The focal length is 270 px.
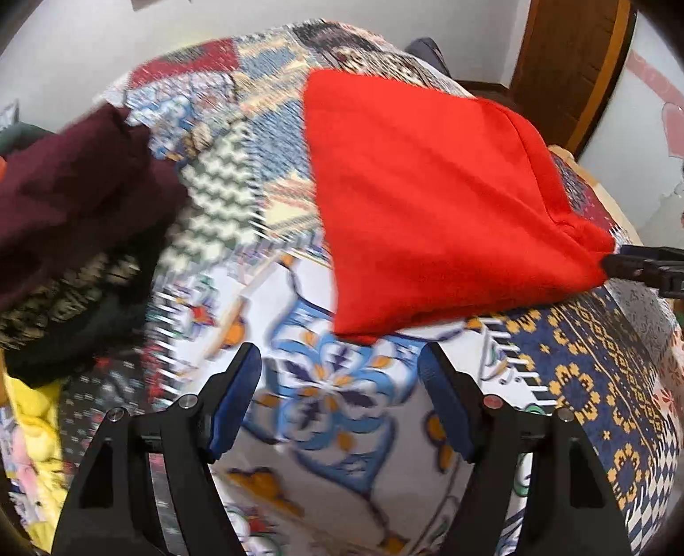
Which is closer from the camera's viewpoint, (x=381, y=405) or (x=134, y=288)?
(x=381, y=405)

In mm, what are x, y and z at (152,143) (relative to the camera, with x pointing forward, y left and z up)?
(330, 318, 225)

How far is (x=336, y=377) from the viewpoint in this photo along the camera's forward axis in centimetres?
13.3

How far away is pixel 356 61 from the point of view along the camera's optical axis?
1.241ft

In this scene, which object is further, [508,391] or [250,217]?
[250,217]

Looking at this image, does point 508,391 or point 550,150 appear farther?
point 550,150

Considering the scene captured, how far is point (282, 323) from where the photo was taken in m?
0.157

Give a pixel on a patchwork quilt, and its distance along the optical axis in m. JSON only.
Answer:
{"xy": [331, 390], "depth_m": 0.128}

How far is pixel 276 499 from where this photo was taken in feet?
0.298

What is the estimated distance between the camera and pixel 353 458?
10.2cm

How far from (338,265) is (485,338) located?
93 mm

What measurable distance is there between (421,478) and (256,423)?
8.3cm

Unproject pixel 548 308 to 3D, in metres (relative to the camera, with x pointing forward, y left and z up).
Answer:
(0.147, -0.143, -0.021)

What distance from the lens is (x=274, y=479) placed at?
9.7 cm

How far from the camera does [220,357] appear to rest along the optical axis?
5.74 inches

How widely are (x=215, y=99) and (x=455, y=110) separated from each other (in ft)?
1.346

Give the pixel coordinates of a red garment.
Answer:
[432, 205]

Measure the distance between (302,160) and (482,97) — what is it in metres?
1.909

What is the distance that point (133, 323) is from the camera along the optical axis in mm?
168
